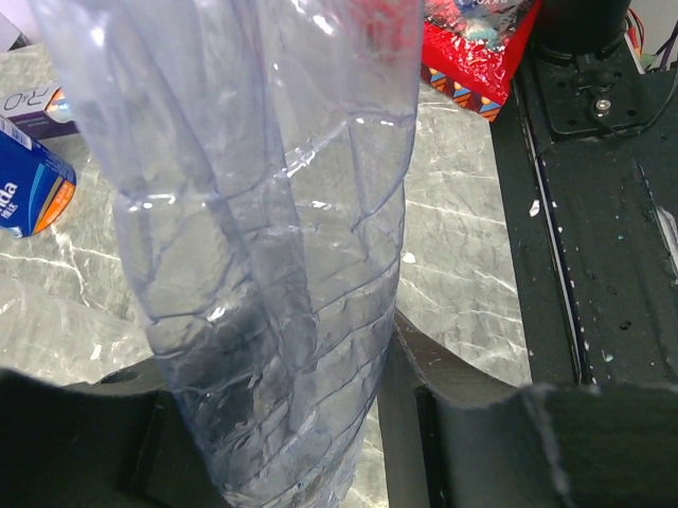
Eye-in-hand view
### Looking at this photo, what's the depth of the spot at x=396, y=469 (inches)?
4

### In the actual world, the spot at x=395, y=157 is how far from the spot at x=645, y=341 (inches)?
10

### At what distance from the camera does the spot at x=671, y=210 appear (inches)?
11

